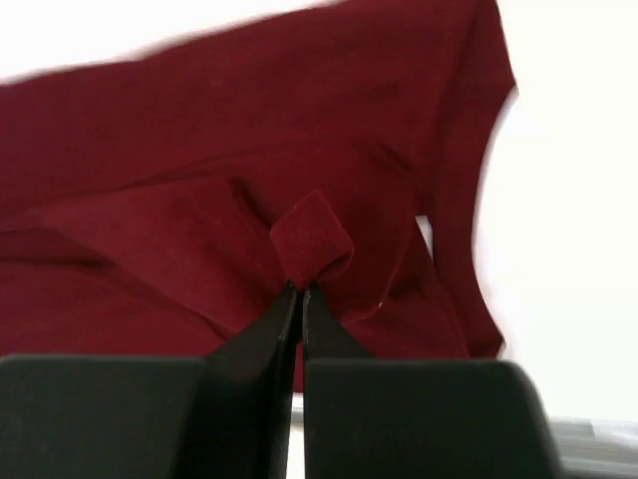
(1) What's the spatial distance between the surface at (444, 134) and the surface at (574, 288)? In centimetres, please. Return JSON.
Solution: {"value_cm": 12.4}
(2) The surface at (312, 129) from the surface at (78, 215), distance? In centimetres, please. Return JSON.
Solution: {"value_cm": 15.5}
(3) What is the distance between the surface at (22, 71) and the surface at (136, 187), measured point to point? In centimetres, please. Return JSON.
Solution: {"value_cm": 8.9}
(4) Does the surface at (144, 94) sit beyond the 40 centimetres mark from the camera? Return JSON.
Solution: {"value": false}
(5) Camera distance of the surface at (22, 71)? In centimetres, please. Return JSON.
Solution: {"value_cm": 22.2}
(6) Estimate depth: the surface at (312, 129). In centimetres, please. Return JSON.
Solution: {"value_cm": 21.3}
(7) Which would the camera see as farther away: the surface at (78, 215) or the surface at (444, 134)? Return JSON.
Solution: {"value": "surface at (78, 215)"}
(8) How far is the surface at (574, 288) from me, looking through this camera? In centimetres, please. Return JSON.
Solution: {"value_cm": 23.0}
